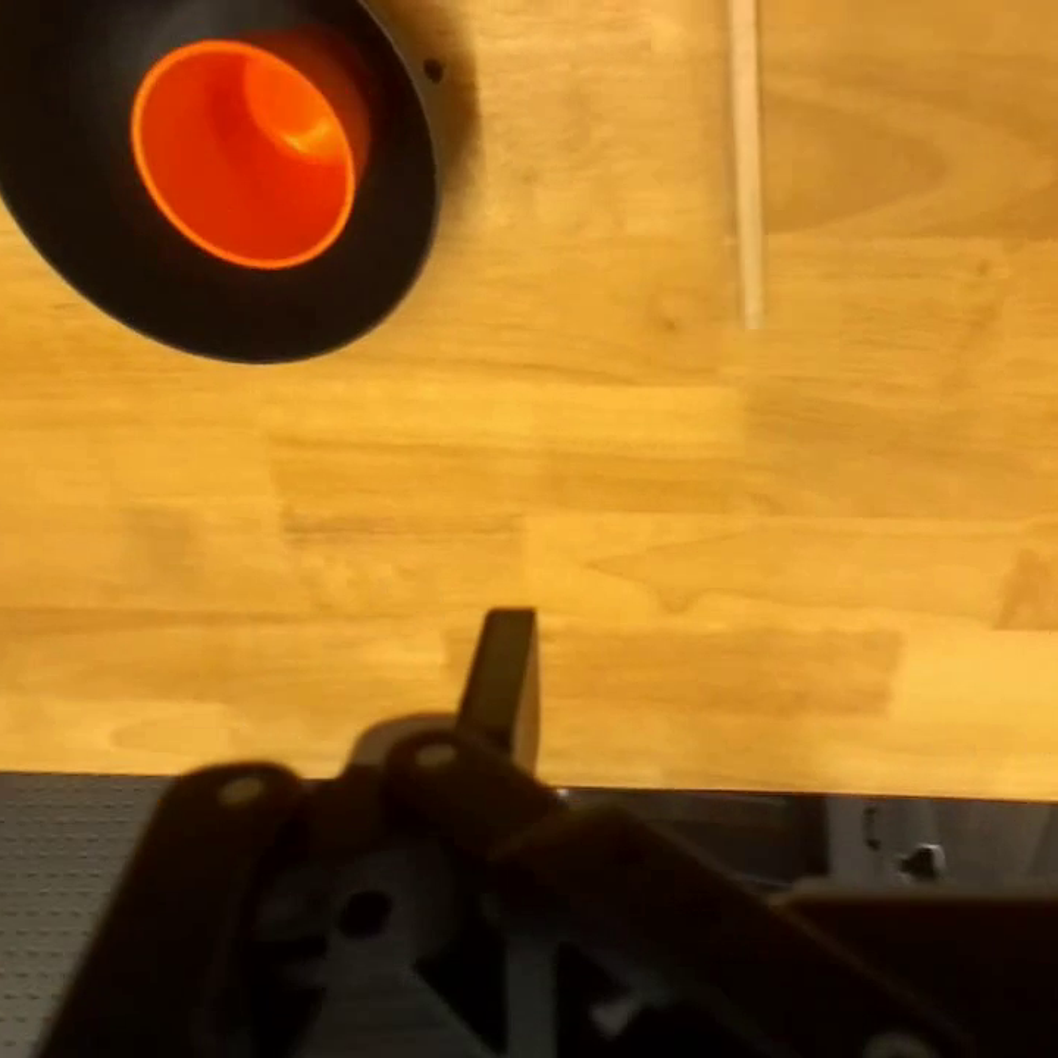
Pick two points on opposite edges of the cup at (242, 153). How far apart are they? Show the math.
True size ≈ 9.2 cm
Opposite edges: (136, 164), (369, 142)
Size in pixels = sqrt((369 - 136)^2 + (164 - 142)^2) = 234 px
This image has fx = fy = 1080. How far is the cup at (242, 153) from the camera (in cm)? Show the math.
Depth = focal length * true size / size in pixels = 1080 * 9.2 / 234 = 42.5 cm
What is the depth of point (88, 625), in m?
0.639
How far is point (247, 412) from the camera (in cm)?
54.9
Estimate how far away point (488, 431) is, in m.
0.549
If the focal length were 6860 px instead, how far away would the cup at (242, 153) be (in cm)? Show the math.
Depth = focal length * true size / size in pixels = 6860 * 9.2 / 234 = 269.7 cm
